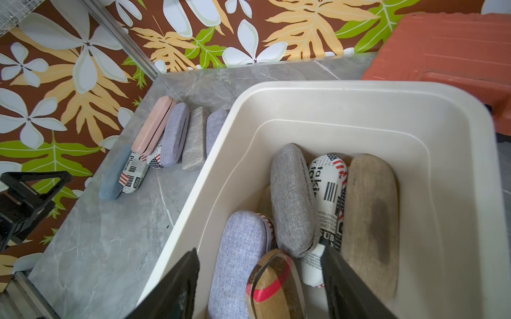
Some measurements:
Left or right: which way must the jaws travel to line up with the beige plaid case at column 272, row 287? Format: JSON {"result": "right"}
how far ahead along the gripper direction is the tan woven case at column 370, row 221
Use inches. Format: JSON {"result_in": 3.5}
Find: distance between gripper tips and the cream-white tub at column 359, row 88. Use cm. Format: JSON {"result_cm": 17.7}
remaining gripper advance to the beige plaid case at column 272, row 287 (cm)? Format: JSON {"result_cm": 3.5}
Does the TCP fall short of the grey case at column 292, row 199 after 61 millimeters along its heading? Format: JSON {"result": true}
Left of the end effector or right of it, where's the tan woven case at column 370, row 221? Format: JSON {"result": "right"}
